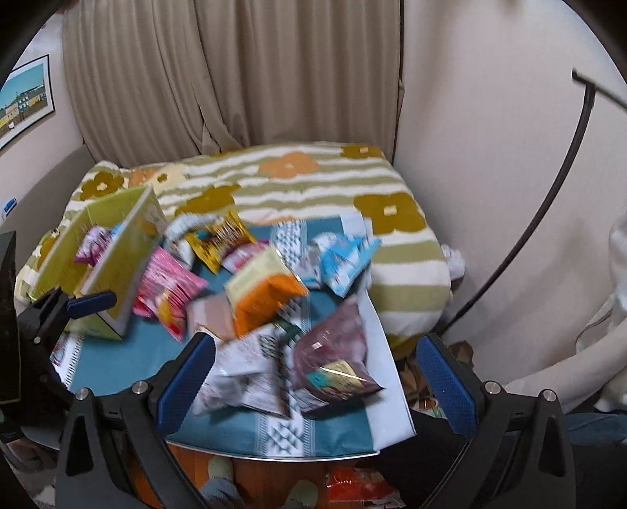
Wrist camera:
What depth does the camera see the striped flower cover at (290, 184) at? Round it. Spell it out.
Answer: ninety-five centimetres
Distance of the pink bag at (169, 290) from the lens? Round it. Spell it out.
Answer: thirty centimetres
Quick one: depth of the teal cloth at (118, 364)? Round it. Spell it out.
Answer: twenty-eight centimetres
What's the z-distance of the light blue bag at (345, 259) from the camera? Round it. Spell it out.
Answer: thirty-three centimetres
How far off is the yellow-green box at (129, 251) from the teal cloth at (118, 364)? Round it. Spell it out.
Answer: twenty centimetres
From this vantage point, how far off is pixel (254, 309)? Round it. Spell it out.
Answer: thirty centimetres
